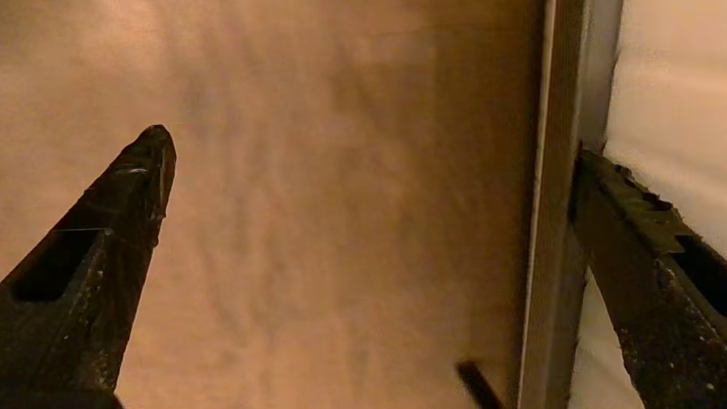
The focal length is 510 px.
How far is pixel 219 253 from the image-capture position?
0.404 metres

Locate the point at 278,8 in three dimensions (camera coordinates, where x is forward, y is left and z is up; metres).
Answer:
(0.338, 0.058, 0.135)

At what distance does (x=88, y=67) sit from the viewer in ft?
1.061

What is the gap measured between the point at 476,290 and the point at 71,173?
1.172 feet

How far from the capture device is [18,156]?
33.4cm

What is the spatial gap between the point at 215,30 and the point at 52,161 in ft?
0.493

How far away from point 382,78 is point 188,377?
0.308m

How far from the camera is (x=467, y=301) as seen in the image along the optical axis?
0.486m

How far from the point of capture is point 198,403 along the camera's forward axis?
0.459 metres

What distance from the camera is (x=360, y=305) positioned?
459 millimetres

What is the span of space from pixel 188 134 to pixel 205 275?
0.397 ft

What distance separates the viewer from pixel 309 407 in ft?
1.621

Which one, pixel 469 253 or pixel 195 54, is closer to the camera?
pixel 195 54

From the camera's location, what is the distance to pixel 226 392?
46.2cm

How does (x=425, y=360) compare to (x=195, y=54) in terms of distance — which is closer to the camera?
(x=195, y=54)

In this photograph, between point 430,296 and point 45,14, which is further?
point 430,296

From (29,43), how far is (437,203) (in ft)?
1.066

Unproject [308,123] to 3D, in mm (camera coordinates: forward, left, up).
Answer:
(377, 42, 62)

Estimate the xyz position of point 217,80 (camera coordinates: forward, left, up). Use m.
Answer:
(0.348, 0.104, 0.088)

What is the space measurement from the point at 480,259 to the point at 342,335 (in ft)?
0.469

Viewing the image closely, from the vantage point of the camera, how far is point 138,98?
0.340 m
